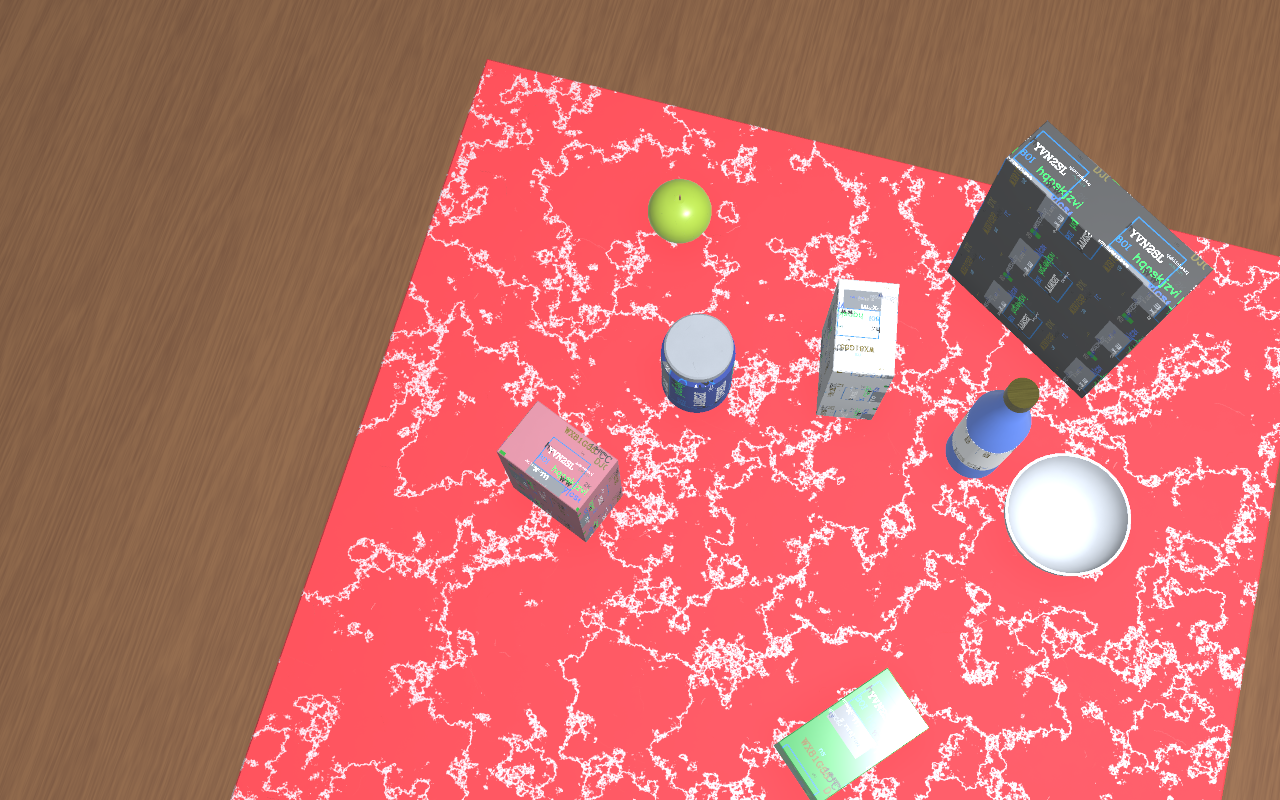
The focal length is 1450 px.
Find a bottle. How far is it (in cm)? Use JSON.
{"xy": [992, 429], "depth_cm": 141.8}
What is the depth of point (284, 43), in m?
2.772
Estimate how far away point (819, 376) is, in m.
1.590
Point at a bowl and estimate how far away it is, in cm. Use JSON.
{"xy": [1067, 515], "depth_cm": 155.1}
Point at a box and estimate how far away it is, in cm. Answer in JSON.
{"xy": [1072, 260], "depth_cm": 138.7}
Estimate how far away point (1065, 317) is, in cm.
148.3
